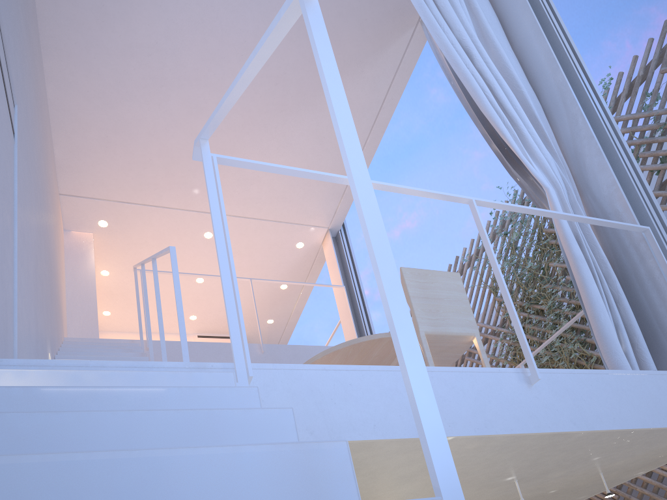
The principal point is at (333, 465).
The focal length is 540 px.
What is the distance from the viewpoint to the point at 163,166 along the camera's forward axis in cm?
316

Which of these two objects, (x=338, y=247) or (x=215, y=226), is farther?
(x=338, y=247)

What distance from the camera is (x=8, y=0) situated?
145 centimetres

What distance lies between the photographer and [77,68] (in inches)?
102

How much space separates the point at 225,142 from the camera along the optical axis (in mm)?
3095

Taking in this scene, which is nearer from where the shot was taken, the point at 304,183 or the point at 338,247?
the point at 304,183

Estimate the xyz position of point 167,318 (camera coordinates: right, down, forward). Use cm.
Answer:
(-137, -122, 444)

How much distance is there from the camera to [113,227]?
349 cm

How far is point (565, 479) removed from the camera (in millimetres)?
1641

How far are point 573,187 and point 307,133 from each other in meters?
1.89

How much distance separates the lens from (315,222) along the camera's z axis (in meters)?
3.79

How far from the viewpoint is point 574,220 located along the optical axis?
1.52 m

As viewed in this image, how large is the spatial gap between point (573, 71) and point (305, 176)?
1.43 m

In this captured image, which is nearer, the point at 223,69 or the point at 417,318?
the point at 417,318

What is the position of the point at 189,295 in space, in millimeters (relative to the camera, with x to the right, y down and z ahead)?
(-1141, -1341, 4239)

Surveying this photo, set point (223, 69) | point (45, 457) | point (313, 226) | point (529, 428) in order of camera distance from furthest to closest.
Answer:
point (313, 226) → point (223, 69) → point (529, 428) → point (45, 457)

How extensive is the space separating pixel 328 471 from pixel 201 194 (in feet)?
11.5

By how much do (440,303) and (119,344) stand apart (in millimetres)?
1967

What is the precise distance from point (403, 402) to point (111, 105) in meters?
2.75

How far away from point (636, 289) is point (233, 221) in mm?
2774

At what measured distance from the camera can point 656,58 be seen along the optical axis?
3437mm

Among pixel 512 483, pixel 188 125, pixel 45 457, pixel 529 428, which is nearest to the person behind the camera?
pixel 45 457

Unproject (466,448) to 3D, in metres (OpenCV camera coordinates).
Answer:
(0.29, -0.04, 1.17)
